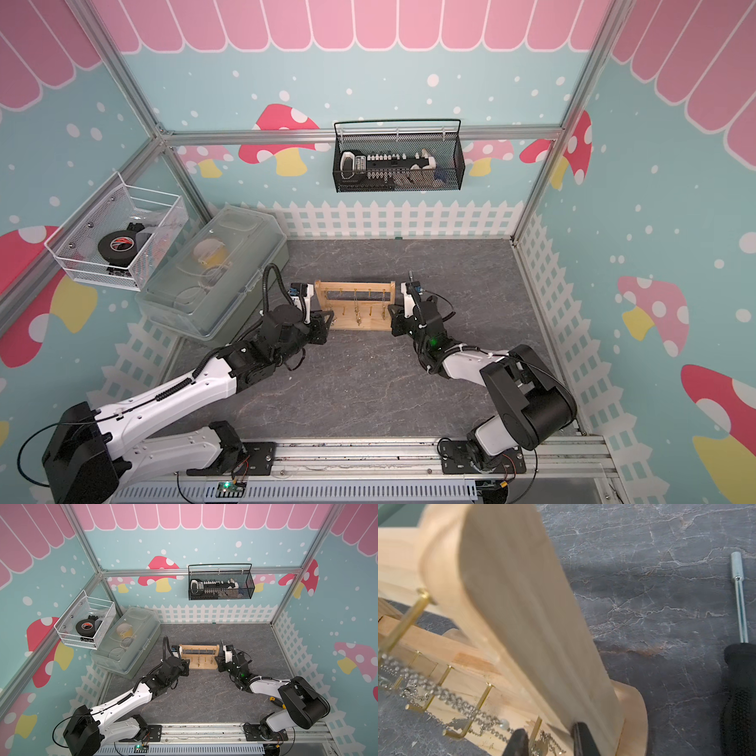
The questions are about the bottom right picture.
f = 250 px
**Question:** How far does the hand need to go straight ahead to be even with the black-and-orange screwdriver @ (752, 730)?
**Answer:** ~0.037 metres

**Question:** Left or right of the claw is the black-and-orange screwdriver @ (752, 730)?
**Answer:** Right

